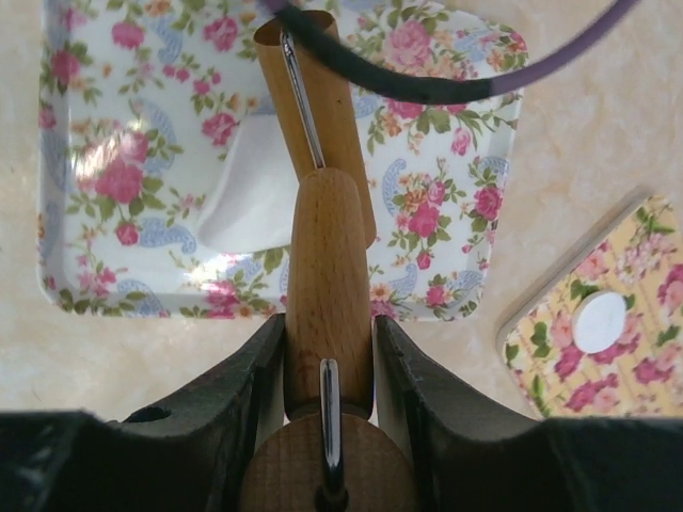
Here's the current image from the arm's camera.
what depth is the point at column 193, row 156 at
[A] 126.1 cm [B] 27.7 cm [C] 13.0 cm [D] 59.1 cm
B
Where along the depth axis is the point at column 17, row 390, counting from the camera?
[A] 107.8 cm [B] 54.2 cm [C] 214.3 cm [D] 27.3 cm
D
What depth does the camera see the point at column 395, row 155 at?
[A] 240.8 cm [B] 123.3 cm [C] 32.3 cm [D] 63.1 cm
C
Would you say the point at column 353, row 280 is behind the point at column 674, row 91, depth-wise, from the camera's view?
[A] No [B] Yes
A
